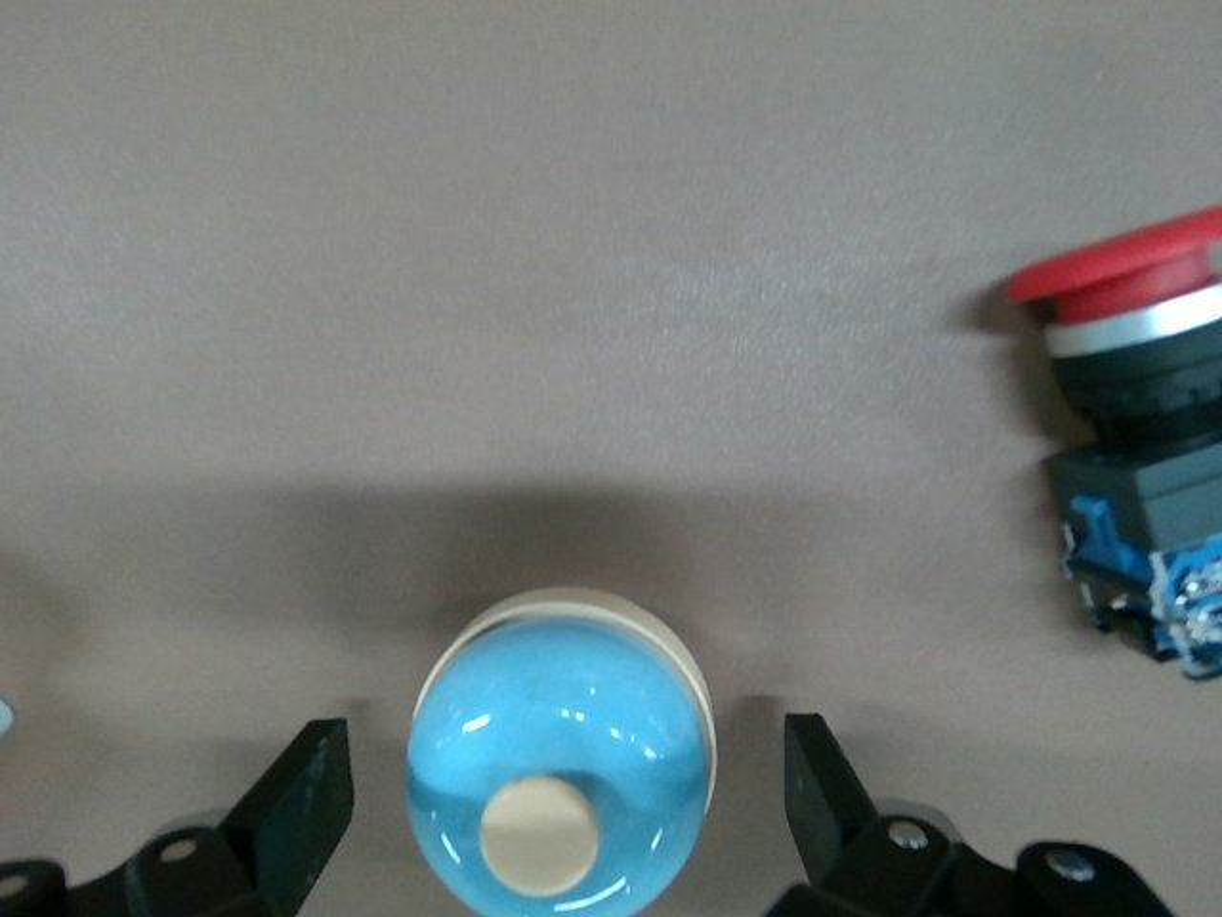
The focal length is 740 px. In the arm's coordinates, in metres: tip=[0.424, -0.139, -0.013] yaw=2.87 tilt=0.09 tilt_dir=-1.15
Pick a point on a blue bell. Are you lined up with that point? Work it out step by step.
Blue bell: pixel (566, 755)
Where the gripper would land: (566, 730)
Gap right in the image ≈ 0.004 m
Gap up in the image ≈ 0.011 m (measured in the arm's xy plane; from this camera angle, the point appears below the landing spot)
Image right, in the arm's axes = (cos(yaw), sin(yaw)) = (cos(2.87), sin(2.87)) = (-0.963, 0.268)
Image up, in the arm's axes = (-sin(yaw), cos(yaw)) = (-0.268, -0.963)
Move = gap right × image right + gap up × image up = 0.004 × (-0.963, 0.268) + 0.011 × (-0.268, -0.963) = (-0.007, -0.010) m
Goal = tip + move = (0.424, -0.139) + (-0.007, -0.010) = (0.417, -0.149) m
Distance to move = √((-0.007)² + (-0.010)²) = 0.012 m
Lined up (within 0.02 m)? 0.012 < 0.02, so yes
